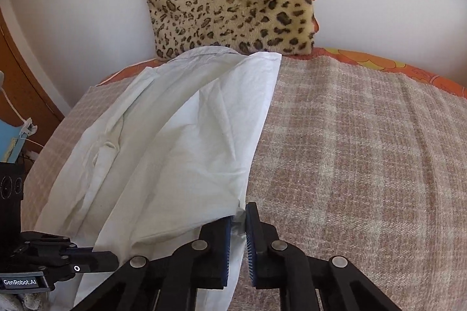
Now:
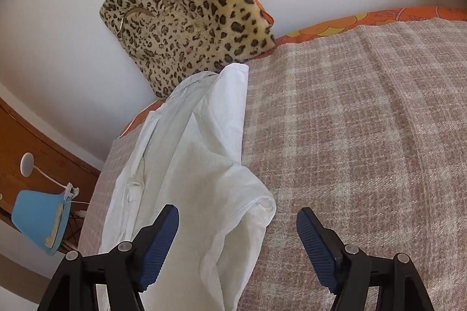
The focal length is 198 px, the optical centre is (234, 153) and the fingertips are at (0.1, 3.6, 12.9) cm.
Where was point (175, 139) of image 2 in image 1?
[170, 109]
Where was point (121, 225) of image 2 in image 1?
[78, 189]
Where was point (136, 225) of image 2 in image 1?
[99, 195]
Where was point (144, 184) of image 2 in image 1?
[119, 149]
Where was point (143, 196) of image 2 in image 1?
[114, 163]
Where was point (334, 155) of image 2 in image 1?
[371, 189]
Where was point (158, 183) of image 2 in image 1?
[136, 154]
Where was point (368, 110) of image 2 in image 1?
[404, 157]
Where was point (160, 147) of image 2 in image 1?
[149, 111]
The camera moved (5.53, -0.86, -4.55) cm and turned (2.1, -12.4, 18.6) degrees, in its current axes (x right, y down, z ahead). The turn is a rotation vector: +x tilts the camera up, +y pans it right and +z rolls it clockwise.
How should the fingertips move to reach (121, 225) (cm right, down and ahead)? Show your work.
Match in image 1: (78, 189)
Lens distortion: too large to triangulate
Depth ≈ 25.9 cm
Right of the camera ≈ -17.7 cm
Down from the camera ≈ 11.4 cm
From the fingertips = (right, down, depth) − fingertips = (-17.7, 11.4, 25.9) − (0.1, 3.6, 12.9) = (-17.8, 7.8, 13.0) cm
Would the fingertips close on that exact spot? no
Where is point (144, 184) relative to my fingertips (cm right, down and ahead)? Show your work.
Match in image 1: (119, 149)
Lens distortion: too large to triangulate
Depth ≈ 29.1 cm
Right of the camera ≈ -14.4 cm
Down from the camera ≈ 4.9 cm
From the fingertips = (right, down, depth) − fingertips = (-14.4, 4.9, 29.1) − (0.1, 3.6, 12.9) = (-14.5, 1.3, 16.2) cm
Would the fingertips close on that exact spot? no
